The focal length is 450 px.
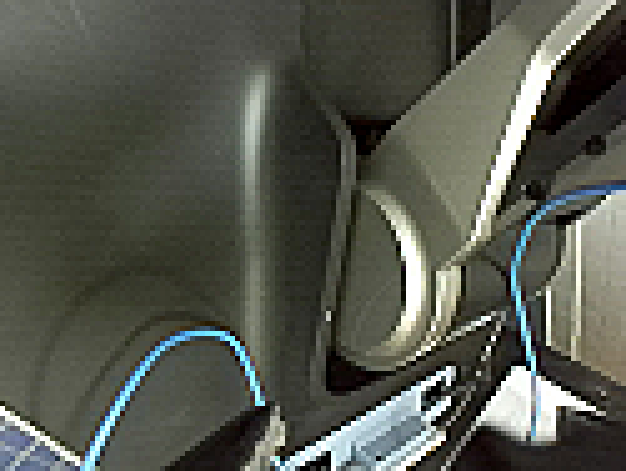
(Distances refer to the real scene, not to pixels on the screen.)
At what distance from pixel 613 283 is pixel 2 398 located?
155.1cm

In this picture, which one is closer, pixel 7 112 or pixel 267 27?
pixel 7 112

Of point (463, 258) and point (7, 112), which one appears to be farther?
point (463, 258)

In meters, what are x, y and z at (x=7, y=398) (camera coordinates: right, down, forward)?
(-0.128, 0.069, 0.191)

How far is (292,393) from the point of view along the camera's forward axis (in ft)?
0.965

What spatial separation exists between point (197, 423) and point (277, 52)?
0.702 ft

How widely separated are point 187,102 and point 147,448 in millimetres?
183

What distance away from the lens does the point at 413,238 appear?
0.230 metres

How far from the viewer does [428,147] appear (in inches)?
8.88

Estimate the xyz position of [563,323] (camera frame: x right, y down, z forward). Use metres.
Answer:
(0.963, 0.337, 1.679)

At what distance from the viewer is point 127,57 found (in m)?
0.202

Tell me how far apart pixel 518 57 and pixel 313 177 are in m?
0.113

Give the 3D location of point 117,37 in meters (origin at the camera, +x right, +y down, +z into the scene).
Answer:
(-0.084, -0.085, 0.198)

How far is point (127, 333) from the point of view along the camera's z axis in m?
0.228

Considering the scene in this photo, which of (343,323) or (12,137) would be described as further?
(343,323)

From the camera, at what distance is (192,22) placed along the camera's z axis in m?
0.216

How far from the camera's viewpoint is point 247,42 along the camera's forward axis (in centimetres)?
23.4

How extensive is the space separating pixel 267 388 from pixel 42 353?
0.133m

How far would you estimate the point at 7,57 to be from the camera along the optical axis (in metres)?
0.176

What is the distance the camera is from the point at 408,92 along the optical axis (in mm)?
363

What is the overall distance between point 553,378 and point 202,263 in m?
0.843
